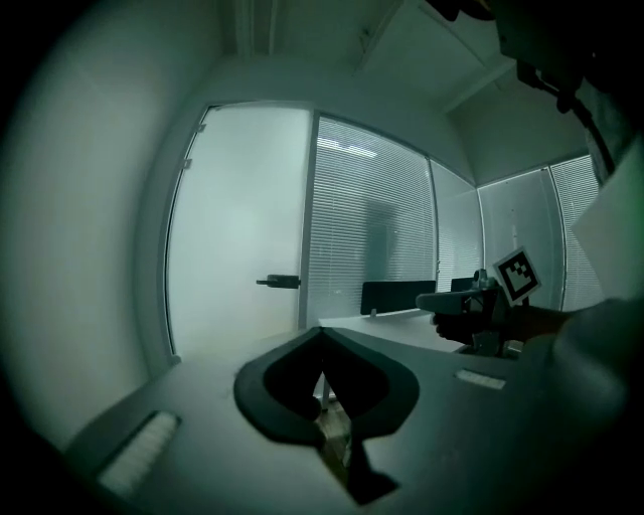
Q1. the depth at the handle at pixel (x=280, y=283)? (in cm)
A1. approx. 77.8 cm

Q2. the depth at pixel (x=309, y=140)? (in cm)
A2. approx. 96.2 cm

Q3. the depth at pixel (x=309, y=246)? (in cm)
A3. approx. 93.9 cm

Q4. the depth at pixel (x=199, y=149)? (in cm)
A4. approx. 76.5 cm

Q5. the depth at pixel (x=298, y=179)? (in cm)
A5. approx. 93.7 cm

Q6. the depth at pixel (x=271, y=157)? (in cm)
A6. approx. 89.3 cm

